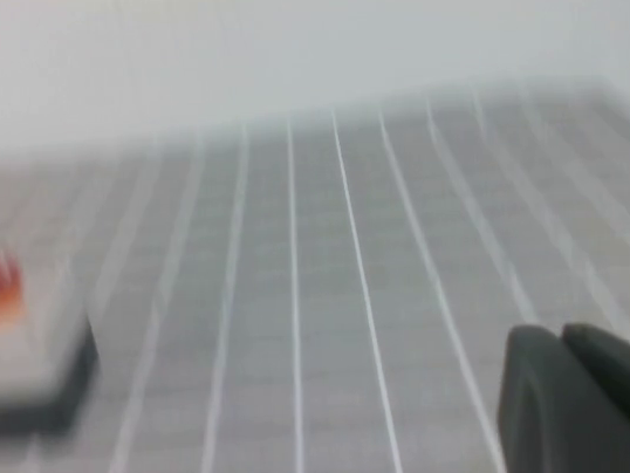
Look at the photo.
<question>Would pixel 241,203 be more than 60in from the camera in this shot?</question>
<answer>No.</answer>
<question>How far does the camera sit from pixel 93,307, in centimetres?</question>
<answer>50.7cm.</answer>
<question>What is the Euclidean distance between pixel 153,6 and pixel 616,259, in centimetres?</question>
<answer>50.4cm.</answer>
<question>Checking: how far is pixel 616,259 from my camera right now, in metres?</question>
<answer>0.496m.</answer>
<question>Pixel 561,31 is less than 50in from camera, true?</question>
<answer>Yes.</answer>
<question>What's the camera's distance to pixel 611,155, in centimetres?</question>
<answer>64.3cm.</answer>
